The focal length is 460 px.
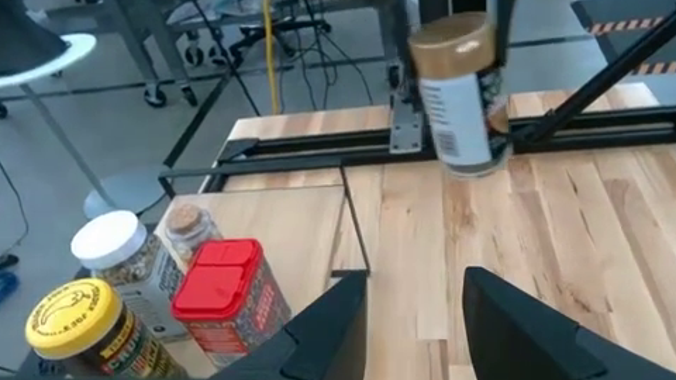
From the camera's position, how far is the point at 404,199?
66.6 centimetres

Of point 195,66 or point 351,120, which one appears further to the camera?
point 195,66

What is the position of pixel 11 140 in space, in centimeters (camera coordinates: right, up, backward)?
(-185.5, 28.1, -277.3)

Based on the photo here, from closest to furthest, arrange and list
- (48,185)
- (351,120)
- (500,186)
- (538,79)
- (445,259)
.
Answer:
1. (445,259)
2. (500,186)
3. (351,120)
4. (538,79)
5. (48,185)

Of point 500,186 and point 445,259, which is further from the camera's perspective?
point 500,186

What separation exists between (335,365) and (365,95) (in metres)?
2.343

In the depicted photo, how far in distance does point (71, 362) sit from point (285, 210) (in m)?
0.239

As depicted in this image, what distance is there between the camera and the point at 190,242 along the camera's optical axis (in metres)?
0.394

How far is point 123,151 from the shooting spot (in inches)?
95.03

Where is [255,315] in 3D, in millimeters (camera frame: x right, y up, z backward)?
(-54, -84, -306)

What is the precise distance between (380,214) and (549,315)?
1.881 ft

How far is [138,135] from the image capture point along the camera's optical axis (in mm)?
2516

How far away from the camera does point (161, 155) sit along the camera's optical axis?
231.9 centimetres

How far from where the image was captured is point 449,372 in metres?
0.450

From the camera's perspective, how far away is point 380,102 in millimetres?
2242

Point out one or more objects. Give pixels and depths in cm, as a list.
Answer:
- jar [459, 93]: 31.1 cm

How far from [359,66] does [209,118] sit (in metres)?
0.878

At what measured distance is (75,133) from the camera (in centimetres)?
268.5
